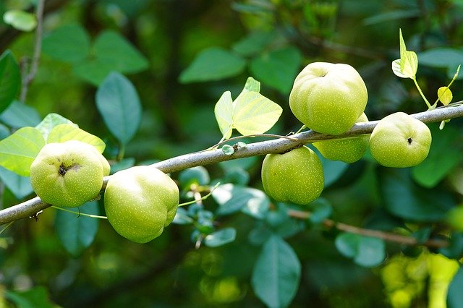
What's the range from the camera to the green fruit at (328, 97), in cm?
Around 49.0 cm.

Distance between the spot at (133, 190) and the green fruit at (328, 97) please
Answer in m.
Around 0.122 m.

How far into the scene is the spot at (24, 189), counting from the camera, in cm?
Around 63.9 cm.

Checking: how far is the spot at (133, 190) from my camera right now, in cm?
Around 48.1 cm.

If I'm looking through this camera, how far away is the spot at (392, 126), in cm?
Around 49.0 cm.

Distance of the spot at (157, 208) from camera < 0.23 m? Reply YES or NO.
NO.

